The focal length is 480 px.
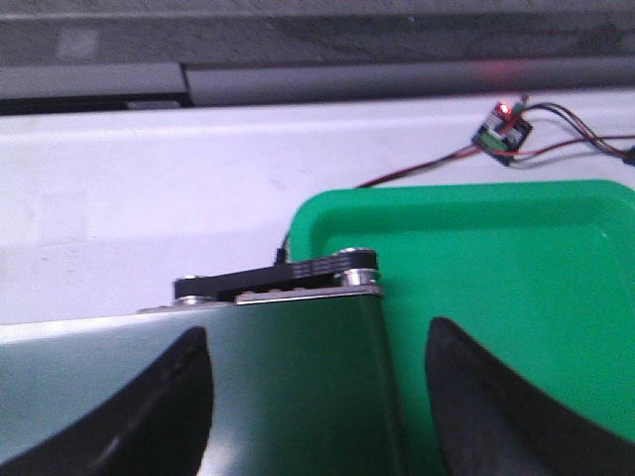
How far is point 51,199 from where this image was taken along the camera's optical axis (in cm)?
34.1

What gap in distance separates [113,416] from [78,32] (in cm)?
28.6

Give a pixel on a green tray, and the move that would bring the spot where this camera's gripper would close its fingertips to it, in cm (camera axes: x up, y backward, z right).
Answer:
(517, 297), offset (-1.8, -22.6, 13.7)

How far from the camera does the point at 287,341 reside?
0.249m

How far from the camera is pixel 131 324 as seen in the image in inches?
9.66

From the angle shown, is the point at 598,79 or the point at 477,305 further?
the point at 598,79

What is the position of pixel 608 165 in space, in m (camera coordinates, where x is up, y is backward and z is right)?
(0.050, -0.393, 0.230)

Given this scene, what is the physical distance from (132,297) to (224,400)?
0.113 m

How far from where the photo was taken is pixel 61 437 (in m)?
0.071

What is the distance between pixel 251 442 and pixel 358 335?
0.073 metres

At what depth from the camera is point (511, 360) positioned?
0.323 metres

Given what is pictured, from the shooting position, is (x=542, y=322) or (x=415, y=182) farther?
(x=415, y=182)

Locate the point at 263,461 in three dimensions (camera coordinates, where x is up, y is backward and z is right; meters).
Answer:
(-0.108, -0.225, -0.027)

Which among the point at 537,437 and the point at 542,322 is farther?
the point at 542,322

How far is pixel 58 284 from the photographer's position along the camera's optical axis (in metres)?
0.311

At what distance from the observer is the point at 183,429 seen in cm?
9.2

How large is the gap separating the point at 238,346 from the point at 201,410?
0.145m

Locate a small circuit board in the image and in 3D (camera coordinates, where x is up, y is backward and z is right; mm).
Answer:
[504, 128], at (81, -398, 149)

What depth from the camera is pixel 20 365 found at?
0.232m
